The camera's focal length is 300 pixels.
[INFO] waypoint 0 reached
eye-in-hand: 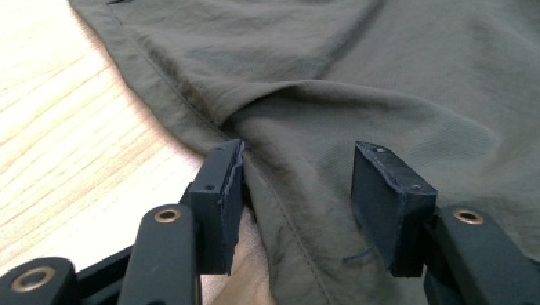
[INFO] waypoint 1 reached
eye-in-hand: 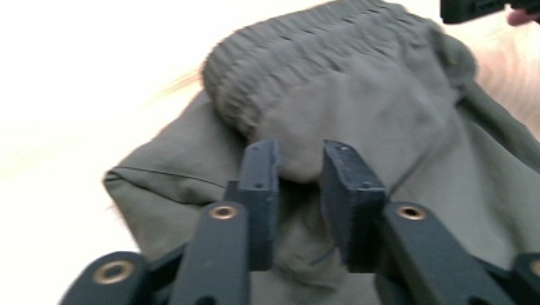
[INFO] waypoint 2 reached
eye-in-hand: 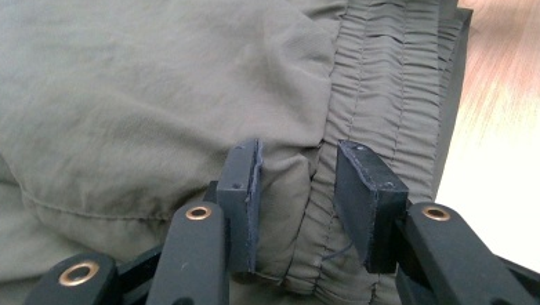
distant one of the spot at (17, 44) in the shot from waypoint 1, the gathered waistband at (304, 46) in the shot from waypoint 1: The spot at (17, 44) in the shot from waypoint 1
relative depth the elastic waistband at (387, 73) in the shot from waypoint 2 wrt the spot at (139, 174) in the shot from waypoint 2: 5.1 centimetres
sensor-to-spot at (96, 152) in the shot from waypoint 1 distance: 17.0 centimetres
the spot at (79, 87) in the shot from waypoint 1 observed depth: 18.8 centimetres
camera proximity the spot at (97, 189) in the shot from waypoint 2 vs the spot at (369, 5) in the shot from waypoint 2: The spot at (97, 189) in the shot from waypoint 2
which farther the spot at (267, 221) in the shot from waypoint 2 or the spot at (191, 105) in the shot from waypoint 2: The spot at (191, 105) in the shot from waypoint 2
